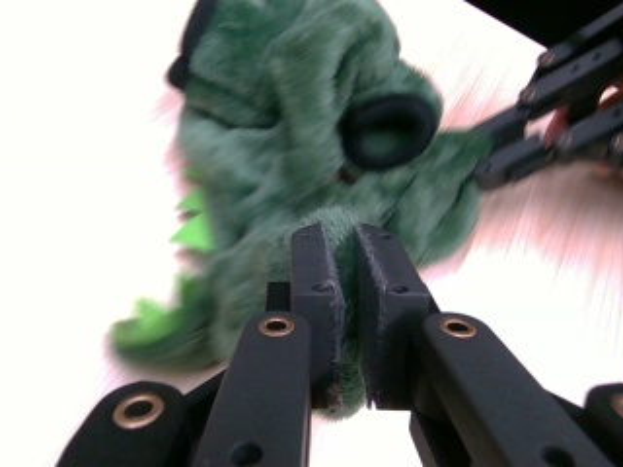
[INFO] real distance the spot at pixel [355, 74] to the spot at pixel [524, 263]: 6 in
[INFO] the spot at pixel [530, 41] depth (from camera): 14 in
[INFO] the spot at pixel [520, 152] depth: 9 in
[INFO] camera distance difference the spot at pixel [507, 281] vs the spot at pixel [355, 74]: 2 in
